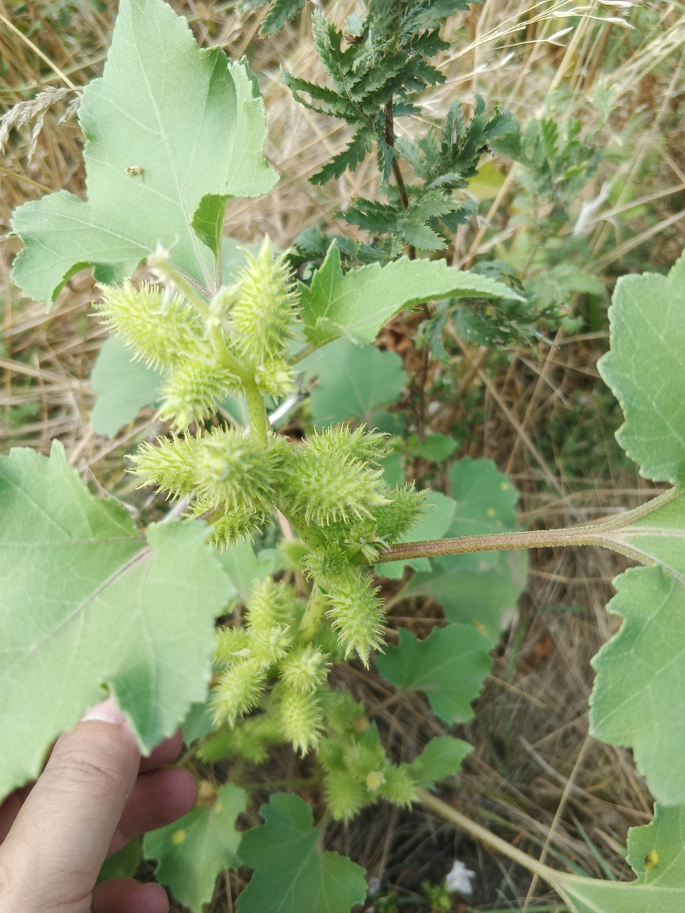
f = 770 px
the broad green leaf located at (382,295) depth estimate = 19.8 cm
